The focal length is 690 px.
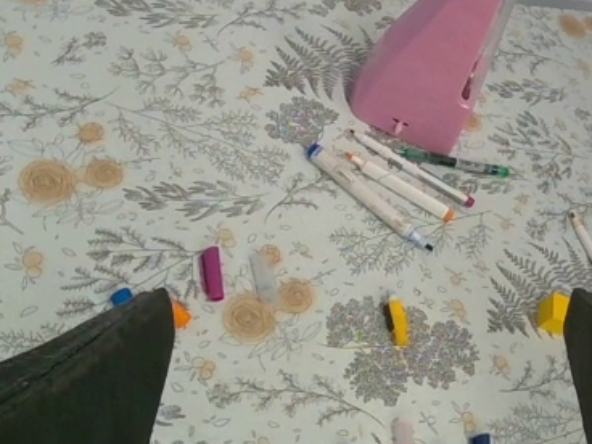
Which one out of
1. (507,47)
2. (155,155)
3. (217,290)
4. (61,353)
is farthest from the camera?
(507,47)

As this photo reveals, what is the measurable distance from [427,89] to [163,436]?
0.36 m

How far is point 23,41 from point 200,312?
280 mm

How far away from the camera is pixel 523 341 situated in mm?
581

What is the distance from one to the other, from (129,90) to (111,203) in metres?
0.11

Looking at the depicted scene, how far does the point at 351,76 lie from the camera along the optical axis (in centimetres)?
68.4

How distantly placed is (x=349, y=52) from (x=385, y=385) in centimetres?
34.4

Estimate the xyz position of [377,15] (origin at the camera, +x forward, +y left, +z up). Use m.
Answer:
(0.741, -0.089, 0.223)

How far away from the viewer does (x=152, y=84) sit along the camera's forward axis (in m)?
0.62

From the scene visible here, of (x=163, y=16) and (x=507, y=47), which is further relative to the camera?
(x=507, y=47)

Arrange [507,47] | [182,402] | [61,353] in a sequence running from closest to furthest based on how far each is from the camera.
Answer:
[61,353], [182,402], [507,47]

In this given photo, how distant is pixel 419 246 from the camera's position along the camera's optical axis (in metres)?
0.60

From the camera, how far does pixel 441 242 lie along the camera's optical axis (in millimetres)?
612

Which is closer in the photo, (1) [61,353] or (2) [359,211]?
(1) [61,353]

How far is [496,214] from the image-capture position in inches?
25.37

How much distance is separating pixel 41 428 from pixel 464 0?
517 millimetres

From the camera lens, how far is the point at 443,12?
0.55 metres

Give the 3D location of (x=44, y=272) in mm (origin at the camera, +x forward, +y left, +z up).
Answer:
(509, 174, -35)

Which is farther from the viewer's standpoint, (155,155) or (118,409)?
(155,155)

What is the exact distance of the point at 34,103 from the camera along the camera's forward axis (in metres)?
0.57

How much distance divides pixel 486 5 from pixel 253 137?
8.90 inches

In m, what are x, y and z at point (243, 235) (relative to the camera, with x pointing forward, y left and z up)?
(0.564, 0.040, -0.011)

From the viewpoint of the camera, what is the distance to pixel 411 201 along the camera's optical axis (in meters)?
0.62
